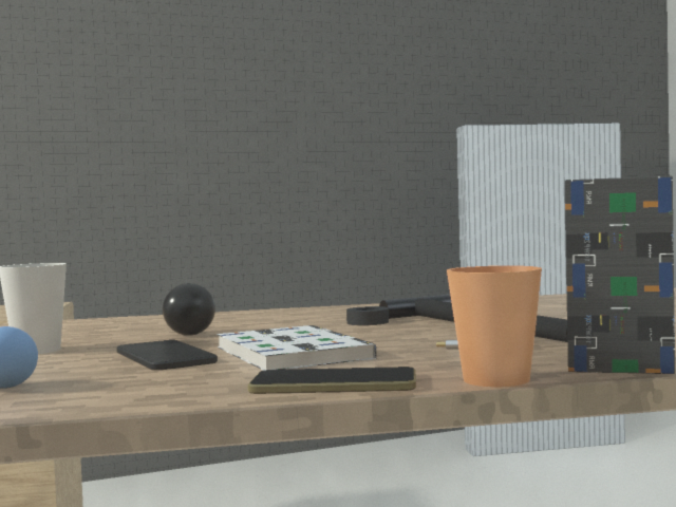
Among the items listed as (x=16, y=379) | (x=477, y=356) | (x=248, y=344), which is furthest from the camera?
(x=248, y=344)

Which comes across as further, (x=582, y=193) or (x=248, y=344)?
(x=248, y=344)

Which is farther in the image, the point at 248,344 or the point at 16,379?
the point at 248,344

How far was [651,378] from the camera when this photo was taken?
2.443 ft

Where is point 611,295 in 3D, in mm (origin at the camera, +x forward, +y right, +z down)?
(770, 246, 38)

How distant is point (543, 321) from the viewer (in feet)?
3.18

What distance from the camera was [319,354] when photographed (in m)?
0.87

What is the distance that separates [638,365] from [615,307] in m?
0.06

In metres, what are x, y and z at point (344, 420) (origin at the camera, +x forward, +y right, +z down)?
(0.704, 0.006, 0.136)

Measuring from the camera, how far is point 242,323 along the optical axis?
1212 millimetres

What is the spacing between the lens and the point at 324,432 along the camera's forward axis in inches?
27.63

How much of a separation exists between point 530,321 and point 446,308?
0.41m

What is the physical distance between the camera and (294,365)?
33.79 inches

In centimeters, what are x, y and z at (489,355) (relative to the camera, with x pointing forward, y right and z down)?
(73.0, 12.9, 8.7)

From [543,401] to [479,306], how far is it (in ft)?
0.32

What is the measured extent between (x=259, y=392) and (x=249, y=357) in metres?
0.16

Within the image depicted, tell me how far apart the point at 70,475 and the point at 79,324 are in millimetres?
942

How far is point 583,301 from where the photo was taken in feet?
2.55

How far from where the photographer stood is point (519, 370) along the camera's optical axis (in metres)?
0.73

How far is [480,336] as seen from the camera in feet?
2.40

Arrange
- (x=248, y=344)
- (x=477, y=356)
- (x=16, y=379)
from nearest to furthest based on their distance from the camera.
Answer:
(x=477, y=356)
(x=16, y=379)
(x=248, y=344)

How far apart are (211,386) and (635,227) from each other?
0.41 m
